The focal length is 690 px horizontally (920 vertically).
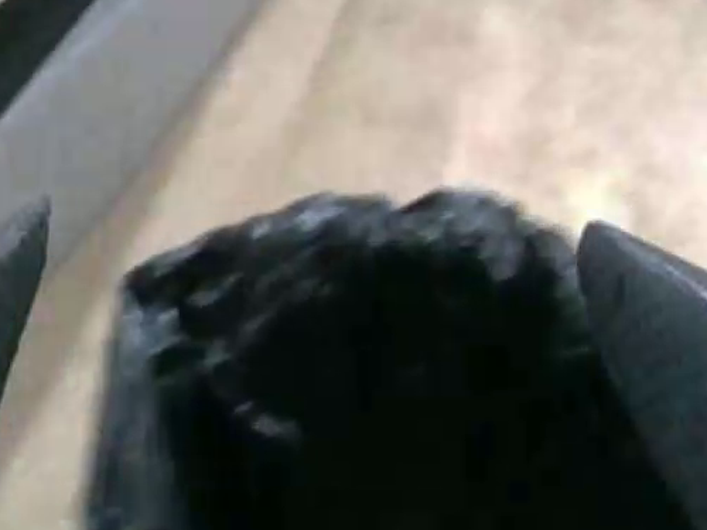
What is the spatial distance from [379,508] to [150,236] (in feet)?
1.35

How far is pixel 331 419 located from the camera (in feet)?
1.24

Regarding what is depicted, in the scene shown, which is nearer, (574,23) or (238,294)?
(238,294)

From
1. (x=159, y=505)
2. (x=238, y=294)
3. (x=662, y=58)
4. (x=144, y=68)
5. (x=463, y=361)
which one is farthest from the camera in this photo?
(x=662, y=58)

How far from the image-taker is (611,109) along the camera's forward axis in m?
0.90

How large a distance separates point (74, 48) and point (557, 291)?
1.546 ft

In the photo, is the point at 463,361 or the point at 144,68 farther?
the point at 144,68

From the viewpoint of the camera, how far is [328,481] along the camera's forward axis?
0.39 m

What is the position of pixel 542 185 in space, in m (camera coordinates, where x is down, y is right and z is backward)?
(-0.068, 0.208, -0.811)

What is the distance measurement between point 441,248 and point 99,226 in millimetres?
497

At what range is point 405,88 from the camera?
0.92m

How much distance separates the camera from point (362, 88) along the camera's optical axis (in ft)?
3.00

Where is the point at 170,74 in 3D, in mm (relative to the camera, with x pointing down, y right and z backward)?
(-170, -218, -794)

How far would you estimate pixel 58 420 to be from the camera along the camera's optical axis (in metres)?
0.59

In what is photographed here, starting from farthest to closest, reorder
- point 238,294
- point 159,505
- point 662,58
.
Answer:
point 662,58 > point 238,294 > point 159,505

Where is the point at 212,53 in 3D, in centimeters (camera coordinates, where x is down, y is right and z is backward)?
(-21.4, -19.0, -90.6)

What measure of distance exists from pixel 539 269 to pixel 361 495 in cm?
15.0

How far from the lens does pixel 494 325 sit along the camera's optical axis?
362 mm

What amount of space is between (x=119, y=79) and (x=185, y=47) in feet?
0.48

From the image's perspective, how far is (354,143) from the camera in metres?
0.84

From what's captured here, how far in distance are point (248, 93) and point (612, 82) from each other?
47.2 centimetres

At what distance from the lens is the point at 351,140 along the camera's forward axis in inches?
33.41
